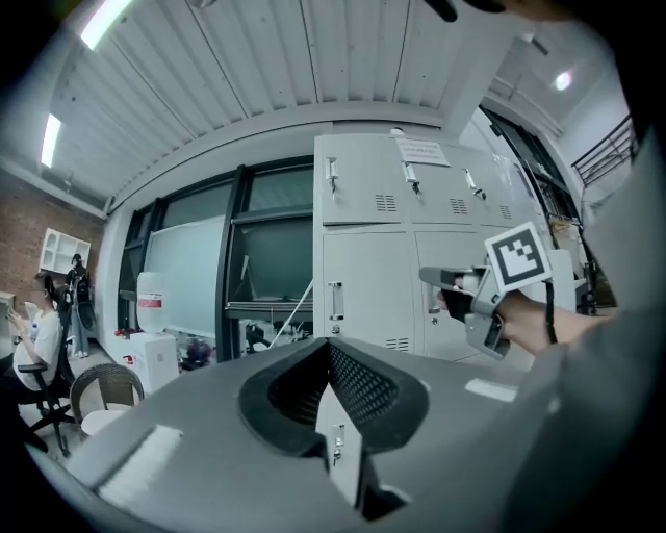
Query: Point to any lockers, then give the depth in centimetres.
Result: (x=369, y=280), 44 centimeters
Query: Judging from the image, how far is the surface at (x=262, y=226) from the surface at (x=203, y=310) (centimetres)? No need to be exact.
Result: They're about 102 centimeters apart.
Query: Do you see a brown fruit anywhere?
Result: no
